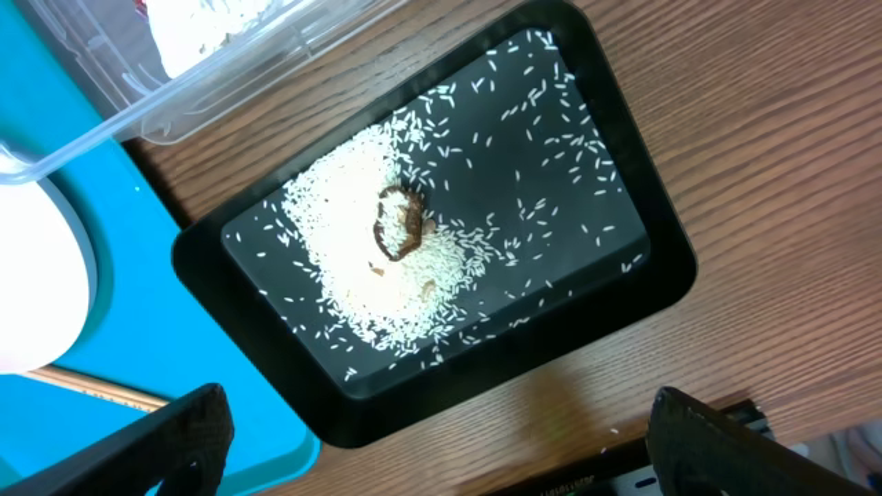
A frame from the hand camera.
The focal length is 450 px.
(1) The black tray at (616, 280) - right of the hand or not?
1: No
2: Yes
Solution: 2
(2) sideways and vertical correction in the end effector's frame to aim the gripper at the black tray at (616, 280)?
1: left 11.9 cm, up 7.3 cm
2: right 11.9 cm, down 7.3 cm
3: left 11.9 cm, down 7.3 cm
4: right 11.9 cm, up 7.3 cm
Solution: 2
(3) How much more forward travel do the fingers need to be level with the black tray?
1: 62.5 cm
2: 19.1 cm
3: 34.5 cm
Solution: 2
